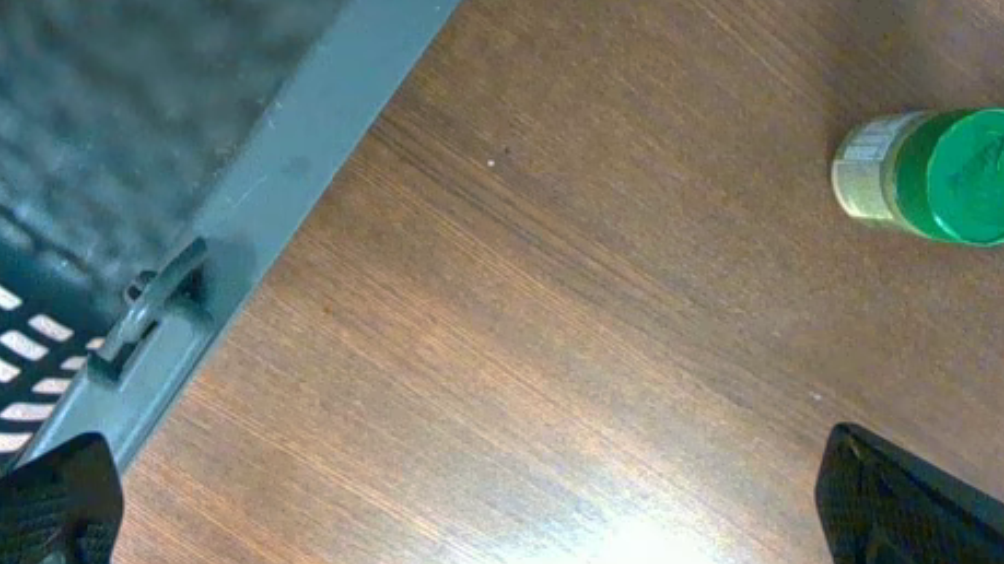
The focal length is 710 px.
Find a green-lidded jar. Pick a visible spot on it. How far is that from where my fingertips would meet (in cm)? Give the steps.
Where the fingertips would meet: at (467, 469), depth ≈ 9.5 cm
Green-lidded jar: at (941, 173), depth ≈ 33.7 cm
Ahead = object depth - fingertip depth = 33.7 - 9.5 = 24.2 cm
Right of the fingertips ≈ 22.5 cm
Down from the fingertips ≈ -5.5 cm
Distance = sqrt(ahead^2 + right^2 + down^2) = sqrt(24.2^2 + 22.5^2 + (-5.5)^2) = 33.5 cm
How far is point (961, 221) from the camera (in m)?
0.340
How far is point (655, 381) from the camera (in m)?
0.426
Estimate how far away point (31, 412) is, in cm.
28.7
